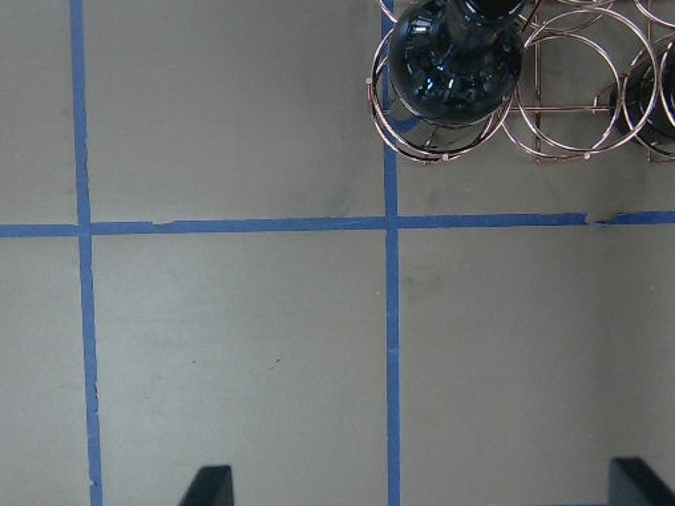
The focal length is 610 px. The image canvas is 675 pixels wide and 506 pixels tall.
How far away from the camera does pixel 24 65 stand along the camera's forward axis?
0.494 m

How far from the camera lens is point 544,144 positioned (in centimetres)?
47.3

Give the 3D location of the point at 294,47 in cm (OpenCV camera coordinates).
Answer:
(-3.3, -16.0, 47.9)

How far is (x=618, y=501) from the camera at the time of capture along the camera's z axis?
0.136 metres

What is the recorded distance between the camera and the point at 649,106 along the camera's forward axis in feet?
1.164

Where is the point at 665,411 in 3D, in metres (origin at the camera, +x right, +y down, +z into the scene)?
(0.265, 0.128, 0.483)

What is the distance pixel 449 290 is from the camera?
1.596 feet

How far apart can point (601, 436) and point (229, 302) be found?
1.051 feet

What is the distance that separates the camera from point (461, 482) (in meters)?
0.499

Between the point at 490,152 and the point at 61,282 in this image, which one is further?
the point at 61,282

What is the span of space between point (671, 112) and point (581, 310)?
18.2cm

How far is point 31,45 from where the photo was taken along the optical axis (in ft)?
1.615

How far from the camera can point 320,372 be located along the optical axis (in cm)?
49.9

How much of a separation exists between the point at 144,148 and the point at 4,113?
0.113m

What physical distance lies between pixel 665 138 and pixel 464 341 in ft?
0.694

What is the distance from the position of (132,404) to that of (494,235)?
12.72 inches

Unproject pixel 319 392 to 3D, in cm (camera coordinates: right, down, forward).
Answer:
(-1.4, 11.3, 50.1)

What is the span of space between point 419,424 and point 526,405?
88 mm

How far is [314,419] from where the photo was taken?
503mm
